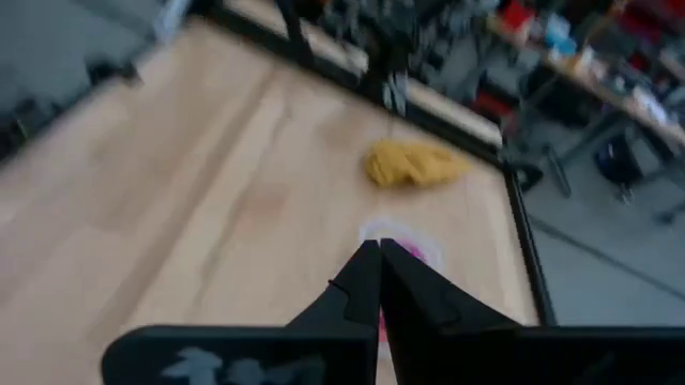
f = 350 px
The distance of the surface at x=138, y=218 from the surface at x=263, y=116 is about 26 centimeters.
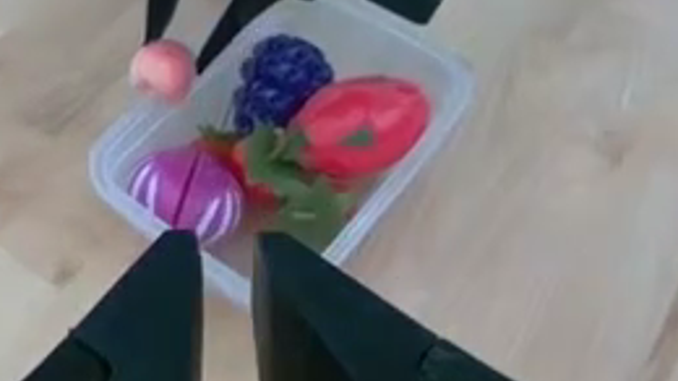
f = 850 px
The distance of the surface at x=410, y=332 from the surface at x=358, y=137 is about 32 centimeters.
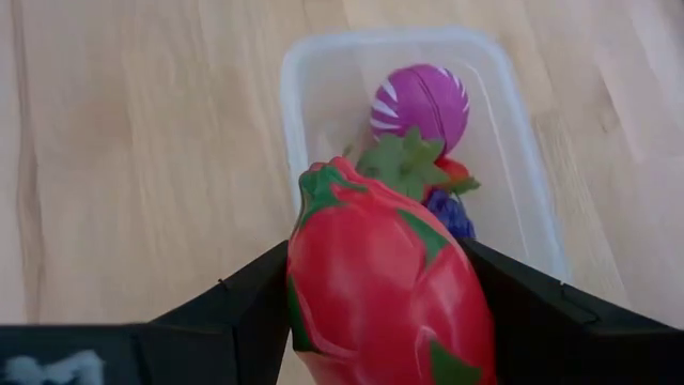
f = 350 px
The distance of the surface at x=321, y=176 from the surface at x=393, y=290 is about 3 centimeters.
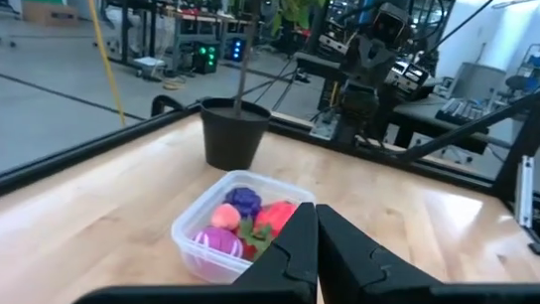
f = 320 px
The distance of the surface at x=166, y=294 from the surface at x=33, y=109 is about 344 centimeters.
